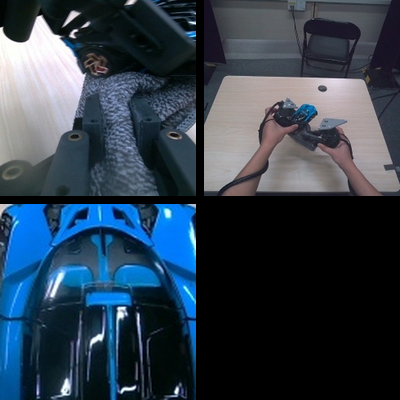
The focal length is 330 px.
Input: If I drew a straight line from the blue toy car at (103,333) to the spot at (19,243), how long would it be? In centimetres, please. Just the number.
Output: 3.5
Input: If I drew a straight line from the spot at (28,293) to the spot at (20,250), how long would it be? In centimetres, please. Just the number.
Output: 1.3
Input: If I drew a straight line from the spot at (147,241) to the spot at (114,269), how long would it be? In centimetres, please. Just the number.
Output: 1.4
Input: If I drew a straight line from the spot at (150,388) to the spot at (100,215), how long would it be? In centimetres, please. Just the number.
Output: 5.2
